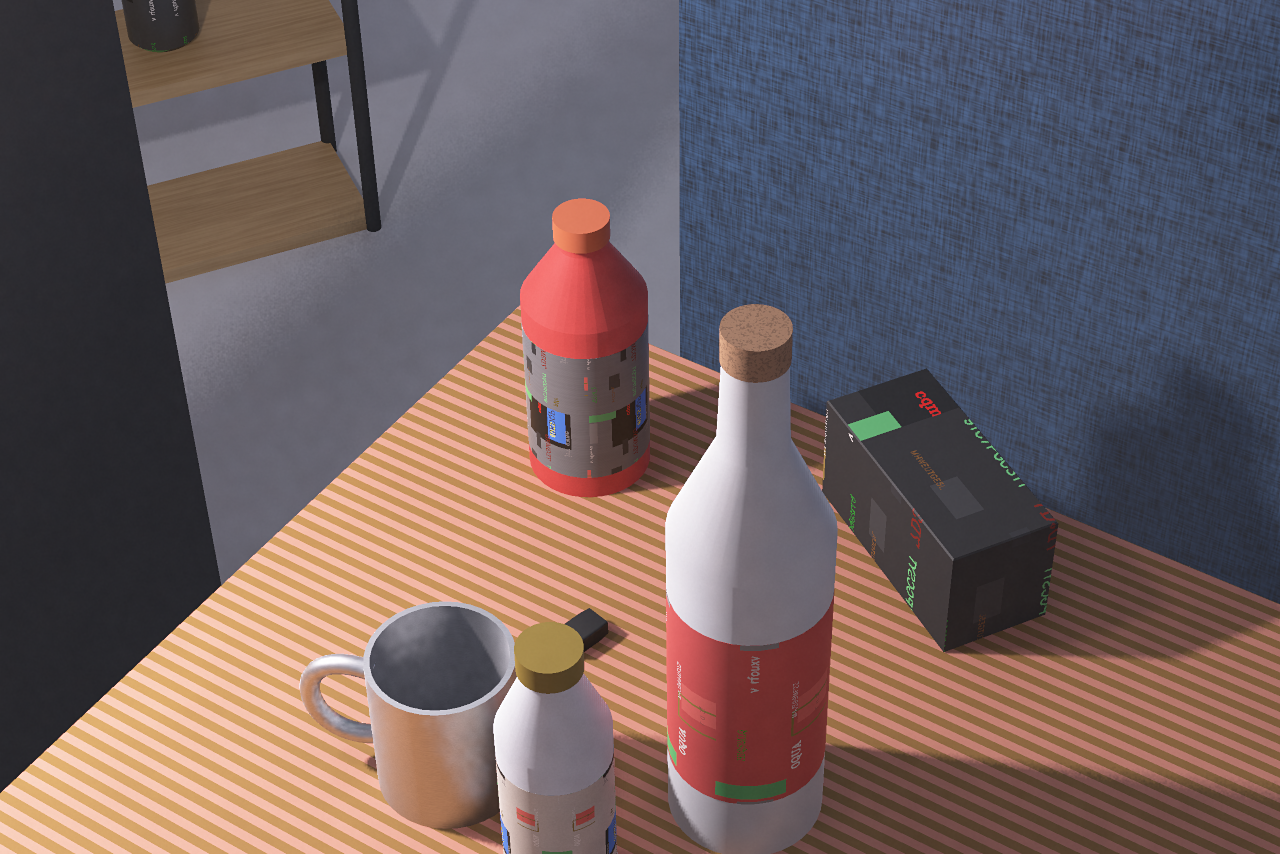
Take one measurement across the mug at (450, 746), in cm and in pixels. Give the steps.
True span: about 10.9 cm
Edge pixels: (382, 624), (490, 817)
Span in pixels = sqrt((490 - 382)^2 + (817 - 624)^2) = 221 px
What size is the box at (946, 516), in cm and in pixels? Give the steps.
True span: about 15.3 cm
Edge pixels: (853, 393), (1026, 621)
Span in pixels = sqrt((1026 - 853)^2 + (621 - 393)^2) = 286 px
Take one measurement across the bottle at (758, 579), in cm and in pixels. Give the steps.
True span: about 7.4 cm
Edge pixels: (666, 579), (834, 579)
Span in pixels = 834 - 666 = 168 px
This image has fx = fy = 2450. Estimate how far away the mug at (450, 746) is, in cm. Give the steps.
Distance = focal length * true span / span in pixels = 2450 * 10.9 / 221 = 120.8 cm
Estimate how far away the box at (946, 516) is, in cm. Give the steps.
Distance = focal length * true span / span in pixels = 2450 * 15.3 / 286 = 131.1 cm
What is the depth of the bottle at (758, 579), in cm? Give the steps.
Distance = focal length * true span / span in pixels = 2450 * 7.4 / 168 = 107.9 cm
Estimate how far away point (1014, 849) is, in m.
1.181
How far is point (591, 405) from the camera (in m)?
1.318
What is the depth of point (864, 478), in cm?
130.2
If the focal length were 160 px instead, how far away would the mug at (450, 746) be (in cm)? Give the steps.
Distance = focal length * true span / span in pixels = 160 * 10.9 / 221 = 7.9 cm
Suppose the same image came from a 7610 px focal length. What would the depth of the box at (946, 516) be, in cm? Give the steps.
Distance = focal length * true span / span in pixels = 7610 * 15.3 / 286 = 407.1 cm
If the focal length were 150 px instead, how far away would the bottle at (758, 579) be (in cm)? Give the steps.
Distance = focal length * true span / span in pixels = 150 * 7.4 / 168 = 6.6 cm
